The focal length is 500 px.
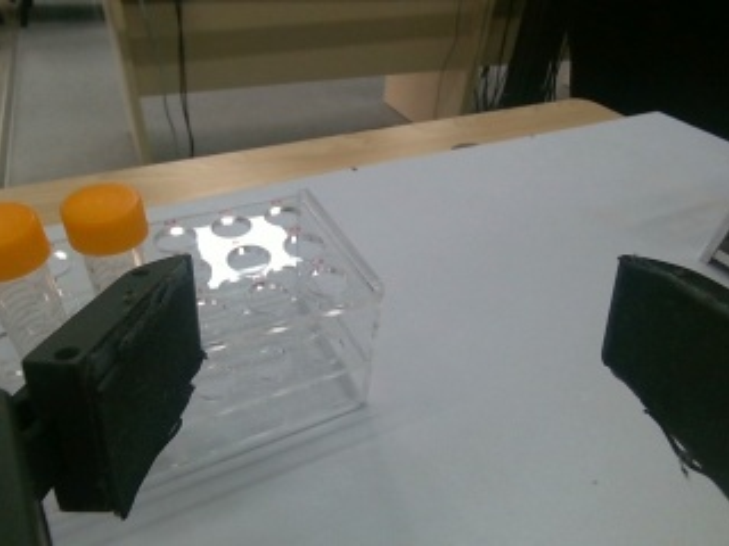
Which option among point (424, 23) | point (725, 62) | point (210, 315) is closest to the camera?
point (210, 315)

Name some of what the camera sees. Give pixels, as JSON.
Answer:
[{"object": "clear rack", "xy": [288, 299]}]

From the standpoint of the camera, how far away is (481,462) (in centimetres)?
21.5

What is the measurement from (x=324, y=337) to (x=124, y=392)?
0.124 m

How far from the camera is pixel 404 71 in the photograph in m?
1.656

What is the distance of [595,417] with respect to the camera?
240 millimetres

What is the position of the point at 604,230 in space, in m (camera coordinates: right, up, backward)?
(0.178, 0.031, -0.370)

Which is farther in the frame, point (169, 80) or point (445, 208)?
point (169, 80)

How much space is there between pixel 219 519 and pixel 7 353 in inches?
3.78

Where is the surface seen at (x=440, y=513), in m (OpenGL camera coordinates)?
(0.030, -0.096, -0.197)

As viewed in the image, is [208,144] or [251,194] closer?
[251,194]

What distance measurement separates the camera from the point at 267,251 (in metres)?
0.203

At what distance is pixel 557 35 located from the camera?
4.558 ft

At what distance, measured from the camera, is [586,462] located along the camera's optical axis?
22.0cm

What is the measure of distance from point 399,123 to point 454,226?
1.929 meters

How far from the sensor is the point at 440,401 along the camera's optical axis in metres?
0.239

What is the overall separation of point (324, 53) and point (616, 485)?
1.525 meters

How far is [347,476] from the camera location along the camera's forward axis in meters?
0.205
